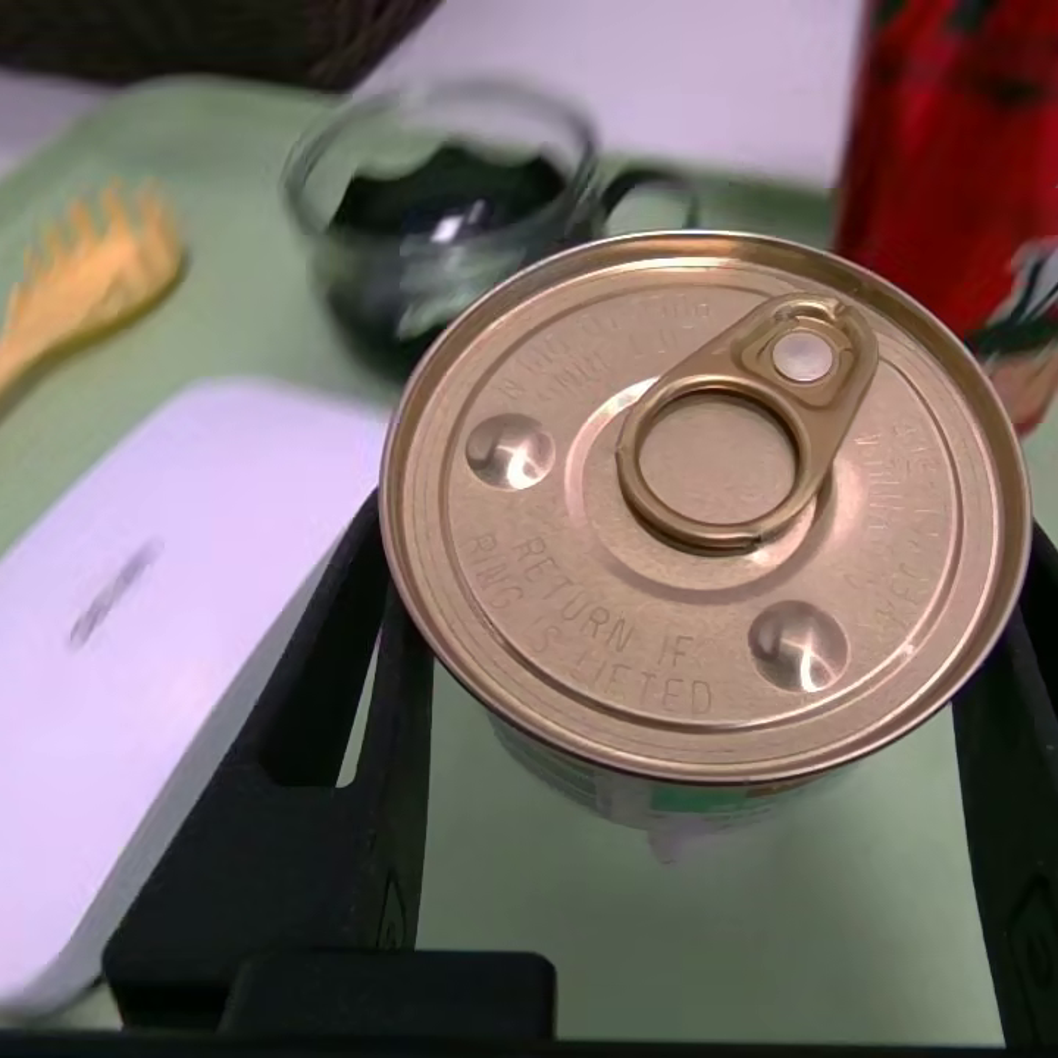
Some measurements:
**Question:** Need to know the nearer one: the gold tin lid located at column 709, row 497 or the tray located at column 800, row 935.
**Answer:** the gold tin lid

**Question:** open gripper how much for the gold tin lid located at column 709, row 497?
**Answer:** 6.7 centimetres

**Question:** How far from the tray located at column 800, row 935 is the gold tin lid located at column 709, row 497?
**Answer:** 10.3 centimetres

